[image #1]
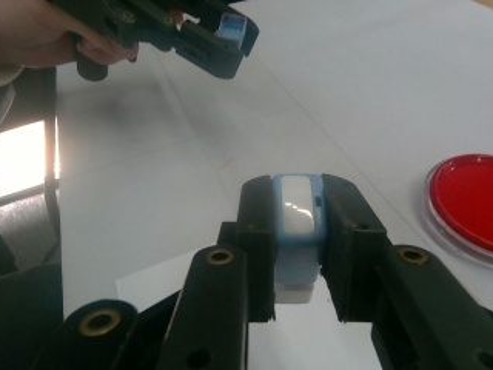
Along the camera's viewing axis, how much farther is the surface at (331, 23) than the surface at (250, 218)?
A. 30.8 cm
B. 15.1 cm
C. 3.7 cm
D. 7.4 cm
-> A.
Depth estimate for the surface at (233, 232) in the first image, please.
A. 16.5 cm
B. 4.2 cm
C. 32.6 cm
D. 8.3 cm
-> D.
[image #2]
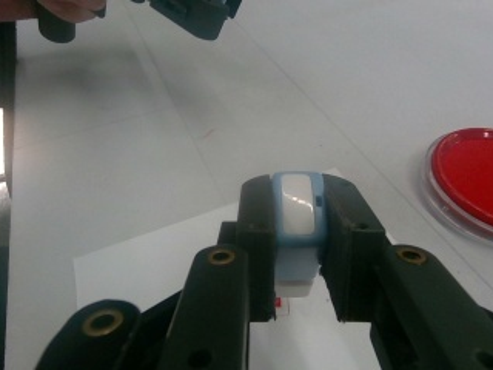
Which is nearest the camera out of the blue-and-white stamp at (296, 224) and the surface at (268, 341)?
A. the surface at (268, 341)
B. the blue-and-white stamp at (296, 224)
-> B.
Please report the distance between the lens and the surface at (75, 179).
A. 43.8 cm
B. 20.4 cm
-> B.
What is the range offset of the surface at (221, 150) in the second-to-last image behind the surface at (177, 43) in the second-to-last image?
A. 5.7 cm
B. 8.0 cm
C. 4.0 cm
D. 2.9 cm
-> A.
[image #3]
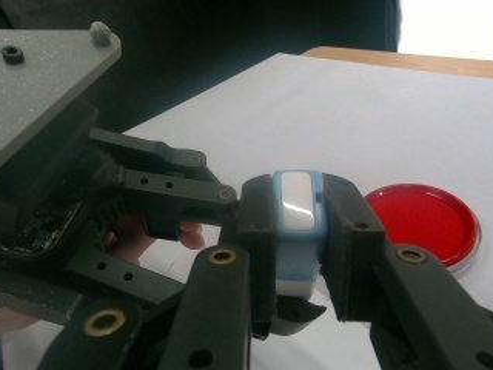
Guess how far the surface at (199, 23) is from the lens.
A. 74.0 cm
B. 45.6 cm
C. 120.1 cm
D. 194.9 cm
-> C.
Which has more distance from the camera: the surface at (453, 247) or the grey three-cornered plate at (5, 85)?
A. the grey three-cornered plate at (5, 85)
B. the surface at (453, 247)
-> B.
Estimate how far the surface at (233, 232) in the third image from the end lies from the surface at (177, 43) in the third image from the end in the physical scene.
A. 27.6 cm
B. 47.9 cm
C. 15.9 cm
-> C.
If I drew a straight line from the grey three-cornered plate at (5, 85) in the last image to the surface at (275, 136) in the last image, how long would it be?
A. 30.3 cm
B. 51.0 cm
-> A.
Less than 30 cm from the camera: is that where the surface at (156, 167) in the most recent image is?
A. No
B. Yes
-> B.
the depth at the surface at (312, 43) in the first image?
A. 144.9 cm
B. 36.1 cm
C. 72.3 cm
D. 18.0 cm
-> B.
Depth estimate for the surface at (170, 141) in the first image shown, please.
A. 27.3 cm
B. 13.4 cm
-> A.
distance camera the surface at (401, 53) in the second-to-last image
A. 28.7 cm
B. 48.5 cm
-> A.
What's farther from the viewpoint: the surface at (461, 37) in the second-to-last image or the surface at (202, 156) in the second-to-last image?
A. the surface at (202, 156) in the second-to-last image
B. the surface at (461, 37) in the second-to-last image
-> B.
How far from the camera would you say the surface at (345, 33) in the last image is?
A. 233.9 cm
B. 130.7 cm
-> B.
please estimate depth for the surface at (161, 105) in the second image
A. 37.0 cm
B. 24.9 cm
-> B.
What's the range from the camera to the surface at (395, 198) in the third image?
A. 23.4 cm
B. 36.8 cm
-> A.
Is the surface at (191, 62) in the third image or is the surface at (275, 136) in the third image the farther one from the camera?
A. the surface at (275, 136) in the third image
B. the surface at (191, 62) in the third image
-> B.
